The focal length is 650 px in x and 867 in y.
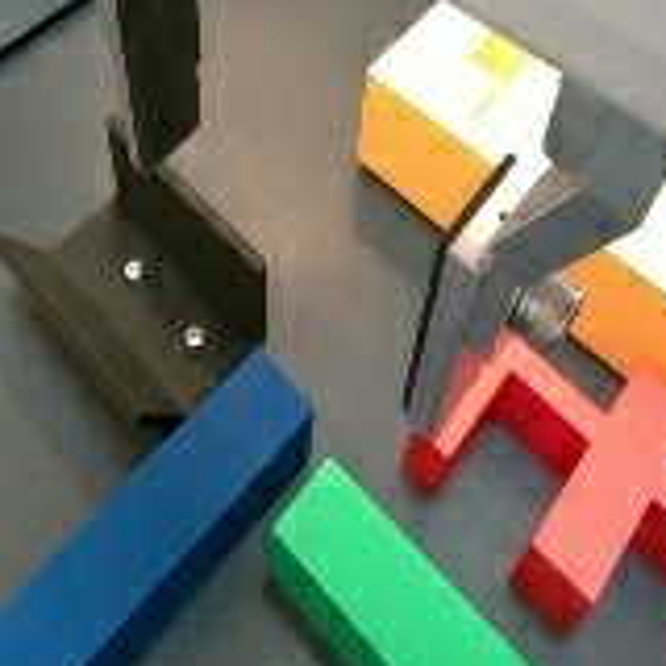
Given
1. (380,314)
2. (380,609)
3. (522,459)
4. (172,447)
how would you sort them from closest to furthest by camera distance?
1. (380,609)
2. (172,447)
3. (522,459)
4. (380,314)

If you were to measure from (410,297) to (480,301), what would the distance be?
259 mm

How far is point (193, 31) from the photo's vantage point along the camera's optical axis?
0.17m

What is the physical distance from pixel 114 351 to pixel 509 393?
19.7cm

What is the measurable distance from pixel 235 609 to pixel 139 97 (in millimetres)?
183

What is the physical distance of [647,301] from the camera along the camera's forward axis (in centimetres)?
33.5

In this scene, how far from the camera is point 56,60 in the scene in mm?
447

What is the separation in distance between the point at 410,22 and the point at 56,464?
13.86 inches

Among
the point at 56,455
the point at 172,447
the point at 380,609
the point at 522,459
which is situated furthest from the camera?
the point at 522,459

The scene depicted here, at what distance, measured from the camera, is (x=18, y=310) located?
0.35 metres

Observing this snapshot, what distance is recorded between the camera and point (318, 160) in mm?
424

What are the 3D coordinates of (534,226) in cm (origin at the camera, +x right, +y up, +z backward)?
(3.1, 1.2, -10.8)

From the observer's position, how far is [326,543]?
26.5 cm

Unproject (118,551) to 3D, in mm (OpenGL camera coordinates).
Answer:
(-87, -66, -251)

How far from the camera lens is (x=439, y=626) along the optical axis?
25.5 cm

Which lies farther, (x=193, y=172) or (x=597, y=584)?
(x=193, y=172)

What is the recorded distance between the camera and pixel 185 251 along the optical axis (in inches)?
13.87

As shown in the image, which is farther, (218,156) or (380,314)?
(218,156)

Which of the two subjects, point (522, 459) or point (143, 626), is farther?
point (522, 459)

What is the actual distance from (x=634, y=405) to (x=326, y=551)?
160 millimetres

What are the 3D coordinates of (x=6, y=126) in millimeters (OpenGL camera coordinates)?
(-216, 103, -412)

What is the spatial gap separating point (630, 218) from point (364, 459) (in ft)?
0.78

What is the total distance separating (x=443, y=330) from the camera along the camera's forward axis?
0.13 m
